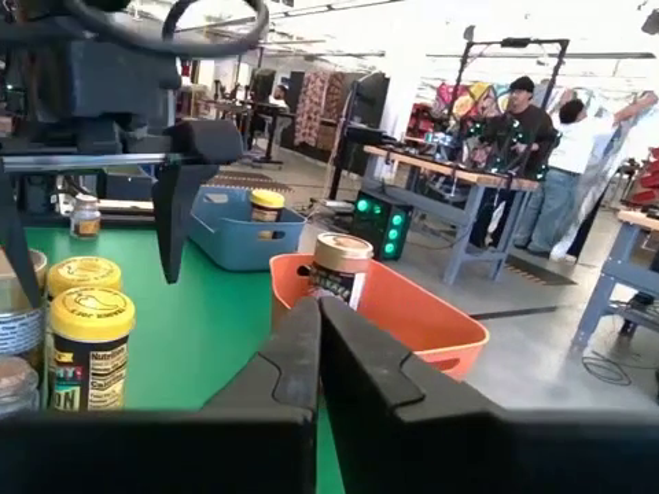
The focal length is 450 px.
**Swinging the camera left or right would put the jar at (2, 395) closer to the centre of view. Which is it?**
left

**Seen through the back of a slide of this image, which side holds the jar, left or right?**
right

